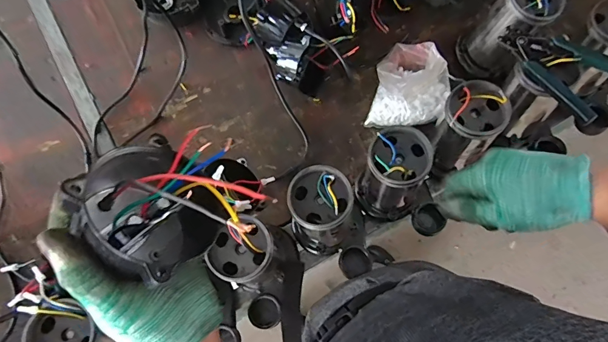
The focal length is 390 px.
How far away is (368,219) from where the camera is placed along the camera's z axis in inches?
27.00

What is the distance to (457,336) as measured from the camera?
11.20 inches

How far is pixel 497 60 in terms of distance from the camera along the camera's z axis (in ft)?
2.35

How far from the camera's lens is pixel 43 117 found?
2.617 ft

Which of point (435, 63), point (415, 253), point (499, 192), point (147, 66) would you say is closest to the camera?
point (499, 192)

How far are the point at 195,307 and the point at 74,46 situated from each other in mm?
729

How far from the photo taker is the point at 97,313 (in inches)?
10.30

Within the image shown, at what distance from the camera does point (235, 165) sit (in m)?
0.60

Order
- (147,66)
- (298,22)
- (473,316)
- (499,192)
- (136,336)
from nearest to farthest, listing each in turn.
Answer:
(136,336) → (473,316) → (499,192) → (298,22) → (147,66)

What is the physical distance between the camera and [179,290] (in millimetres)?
306

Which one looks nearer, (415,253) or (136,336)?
(136,336)

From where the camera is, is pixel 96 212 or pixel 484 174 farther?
pixel 484 174

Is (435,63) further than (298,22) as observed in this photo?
No

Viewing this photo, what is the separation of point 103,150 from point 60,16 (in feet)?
1.02

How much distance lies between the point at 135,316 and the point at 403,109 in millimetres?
568

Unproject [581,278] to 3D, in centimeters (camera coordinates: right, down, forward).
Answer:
(98.7, 38.3, 132.3)

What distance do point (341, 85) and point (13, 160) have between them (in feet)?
2.08

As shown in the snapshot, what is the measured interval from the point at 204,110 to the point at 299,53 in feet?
0.72

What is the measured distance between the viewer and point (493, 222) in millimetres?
367

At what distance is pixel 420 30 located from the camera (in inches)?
31.46

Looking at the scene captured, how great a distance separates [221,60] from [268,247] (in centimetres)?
43.8

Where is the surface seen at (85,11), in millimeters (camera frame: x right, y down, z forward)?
(-446, -326, 839)

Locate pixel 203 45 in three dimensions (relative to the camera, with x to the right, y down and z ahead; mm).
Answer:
(-200, -251, 806)
